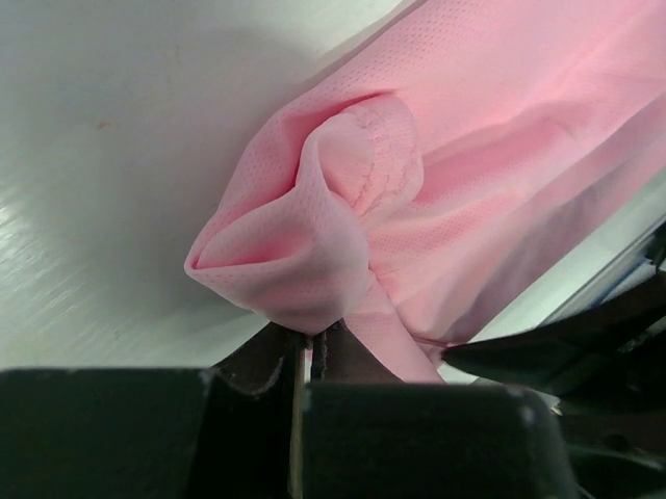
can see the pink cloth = 1
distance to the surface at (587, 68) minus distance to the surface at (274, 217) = 5.7 cm
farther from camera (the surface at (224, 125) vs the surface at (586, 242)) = The surface at (586, 242)
